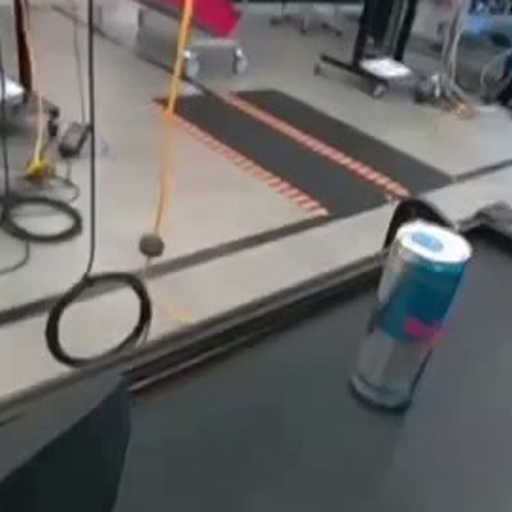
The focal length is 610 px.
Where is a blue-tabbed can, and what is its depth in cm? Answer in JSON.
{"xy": [431, 250], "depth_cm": 41.3}
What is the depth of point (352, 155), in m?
3.315
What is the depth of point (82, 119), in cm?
295.8
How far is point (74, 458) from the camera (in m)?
0.091
